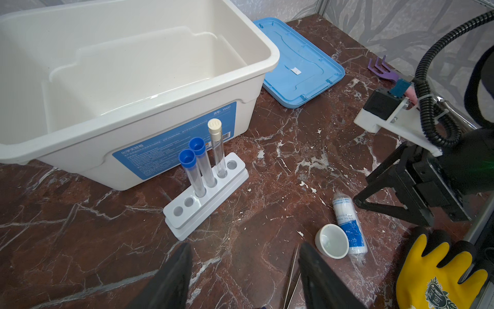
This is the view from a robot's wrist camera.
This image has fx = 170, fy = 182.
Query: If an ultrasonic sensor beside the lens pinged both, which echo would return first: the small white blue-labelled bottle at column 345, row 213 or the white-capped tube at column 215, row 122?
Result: the white-capped tube
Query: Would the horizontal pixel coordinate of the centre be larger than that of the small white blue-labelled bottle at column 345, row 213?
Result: no
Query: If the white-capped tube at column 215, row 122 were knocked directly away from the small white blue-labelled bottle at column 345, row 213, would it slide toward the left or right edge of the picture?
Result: left
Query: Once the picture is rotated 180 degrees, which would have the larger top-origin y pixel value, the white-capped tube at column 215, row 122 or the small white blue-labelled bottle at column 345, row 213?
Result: the white-capped tube
